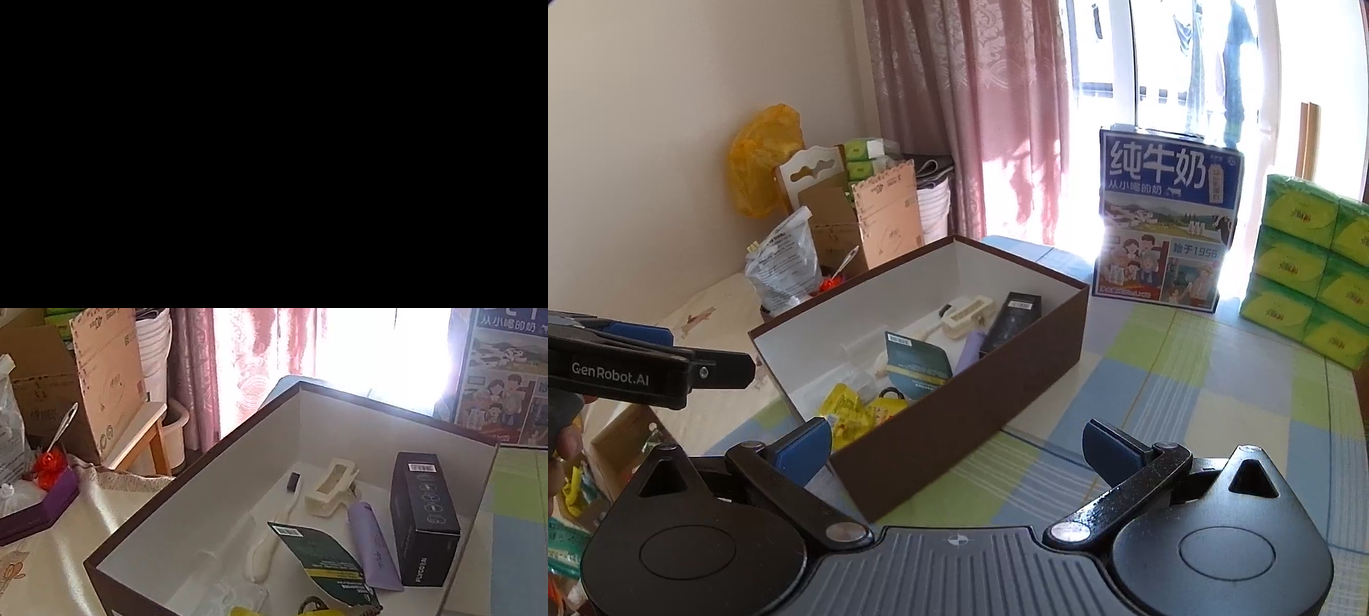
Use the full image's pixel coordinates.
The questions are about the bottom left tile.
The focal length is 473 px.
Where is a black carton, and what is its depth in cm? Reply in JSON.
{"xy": [423, 521], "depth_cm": 44.0}
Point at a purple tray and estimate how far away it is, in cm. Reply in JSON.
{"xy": [19, 514], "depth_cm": 87.5}
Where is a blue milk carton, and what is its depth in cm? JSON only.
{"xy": [530, 350], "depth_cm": 58.6}
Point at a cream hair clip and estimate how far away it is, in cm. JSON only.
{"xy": [331, 486], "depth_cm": 57.4}
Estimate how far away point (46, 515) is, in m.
0.908
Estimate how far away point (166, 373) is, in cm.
172.7
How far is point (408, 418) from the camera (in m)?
0.527
